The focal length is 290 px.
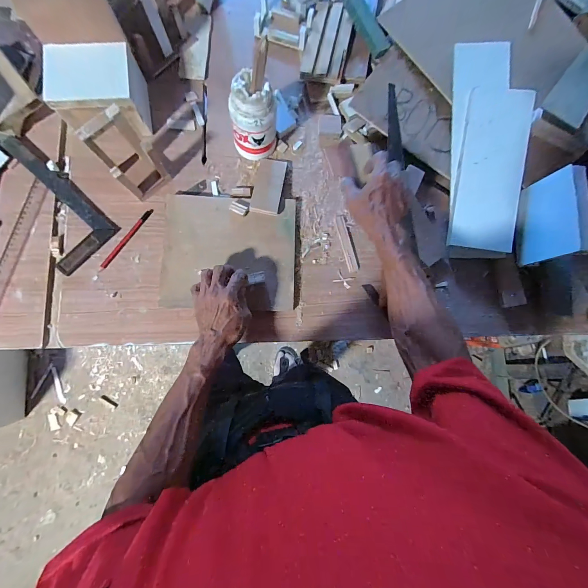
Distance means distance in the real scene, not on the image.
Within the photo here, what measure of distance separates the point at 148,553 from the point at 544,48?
104.1 cm

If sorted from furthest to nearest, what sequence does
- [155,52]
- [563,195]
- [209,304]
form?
[155,52]
[563,195]
[209,304]

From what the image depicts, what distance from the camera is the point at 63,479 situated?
1.153 m

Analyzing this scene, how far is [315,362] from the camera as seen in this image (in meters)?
1.268

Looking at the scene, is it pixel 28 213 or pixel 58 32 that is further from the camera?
pixel 28 213

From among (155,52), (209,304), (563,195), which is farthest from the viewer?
(155,52)

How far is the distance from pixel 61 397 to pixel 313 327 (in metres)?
1.225

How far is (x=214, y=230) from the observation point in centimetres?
52.9

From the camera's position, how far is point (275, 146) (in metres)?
0.574

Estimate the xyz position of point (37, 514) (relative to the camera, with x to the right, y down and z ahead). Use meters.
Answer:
(-1.000, 0.859, 1.137)

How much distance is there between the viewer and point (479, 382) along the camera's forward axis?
28.9cm

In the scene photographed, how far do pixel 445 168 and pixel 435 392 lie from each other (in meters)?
0.472

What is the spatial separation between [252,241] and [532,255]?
52.3 cm

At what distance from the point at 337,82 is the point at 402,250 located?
1.363 feet

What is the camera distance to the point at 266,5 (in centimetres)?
60.4

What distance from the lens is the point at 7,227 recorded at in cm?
51.0

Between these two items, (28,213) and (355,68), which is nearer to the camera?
(28,213)

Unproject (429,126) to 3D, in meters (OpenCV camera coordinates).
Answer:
(0.275, -0.341, 0.593)

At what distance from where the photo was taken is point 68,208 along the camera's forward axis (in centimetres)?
52.2

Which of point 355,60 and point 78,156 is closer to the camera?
point 78,156

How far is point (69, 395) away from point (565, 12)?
6.266ft

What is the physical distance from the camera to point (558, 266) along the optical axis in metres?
0.574

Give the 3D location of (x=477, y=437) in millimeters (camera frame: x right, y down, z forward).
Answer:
(171, 134, 272)
